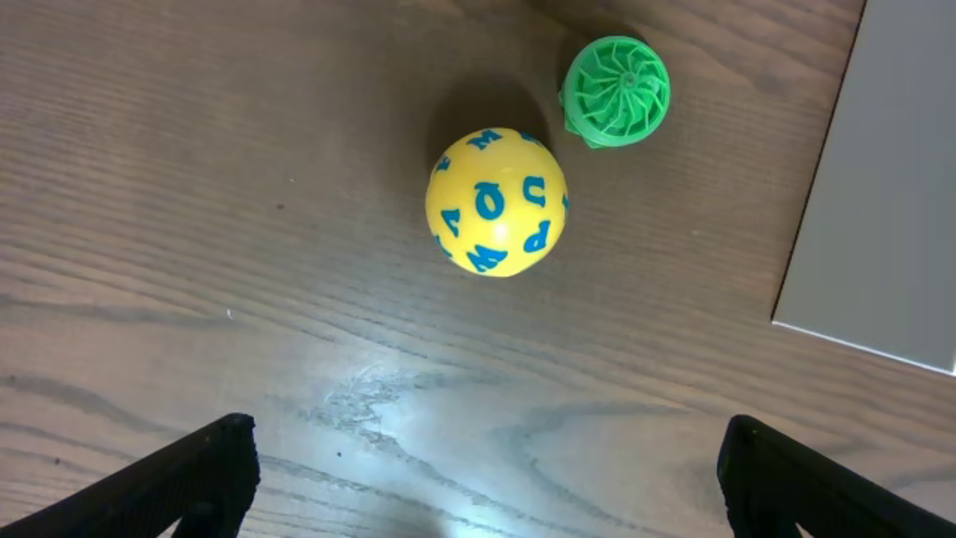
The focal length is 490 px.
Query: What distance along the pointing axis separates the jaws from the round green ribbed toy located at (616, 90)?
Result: 170mm
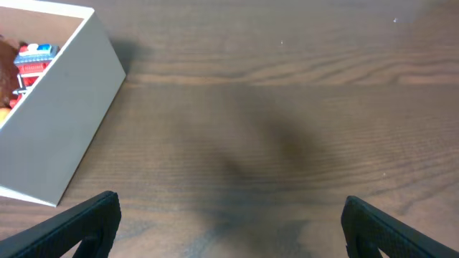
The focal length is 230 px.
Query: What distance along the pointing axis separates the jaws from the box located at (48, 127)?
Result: 117mm
